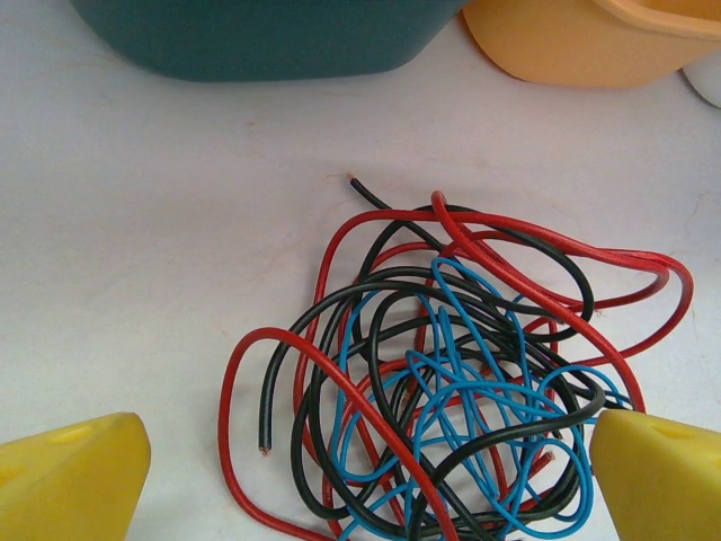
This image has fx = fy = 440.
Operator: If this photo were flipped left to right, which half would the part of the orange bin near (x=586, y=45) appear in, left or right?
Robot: Left.
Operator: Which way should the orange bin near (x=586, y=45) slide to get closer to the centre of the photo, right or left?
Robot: Left.
